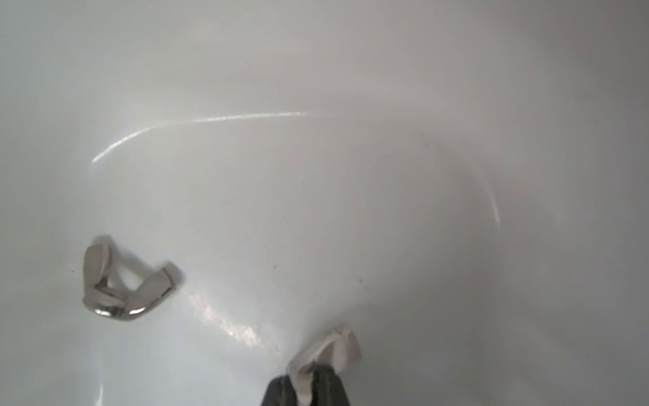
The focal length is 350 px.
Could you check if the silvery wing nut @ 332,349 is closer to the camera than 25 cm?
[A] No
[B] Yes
[B] Yes

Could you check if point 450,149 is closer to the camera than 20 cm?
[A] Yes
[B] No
[A] Yes

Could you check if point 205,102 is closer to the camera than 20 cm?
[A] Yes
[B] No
[A] Yes

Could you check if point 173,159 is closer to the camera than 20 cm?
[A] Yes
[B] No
[A] Yes

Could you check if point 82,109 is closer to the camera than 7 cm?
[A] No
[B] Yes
[A] No

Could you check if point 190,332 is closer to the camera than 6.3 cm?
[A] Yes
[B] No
[B] No

